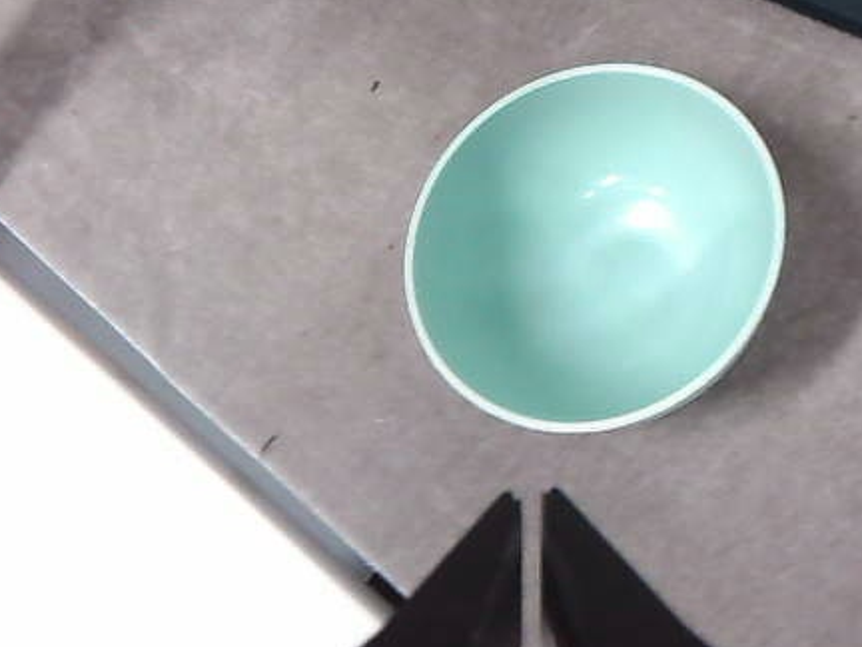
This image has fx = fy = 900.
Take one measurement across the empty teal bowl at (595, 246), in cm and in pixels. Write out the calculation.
True size ≈ 12.3 cm
Edges: (406, 248), (783, 248)
Size in pixels = 783 - 406 = 377 px
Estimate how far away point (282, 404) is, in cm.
35.8
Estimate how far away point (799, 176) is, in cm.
31.7
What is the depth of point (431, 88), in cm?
37.9
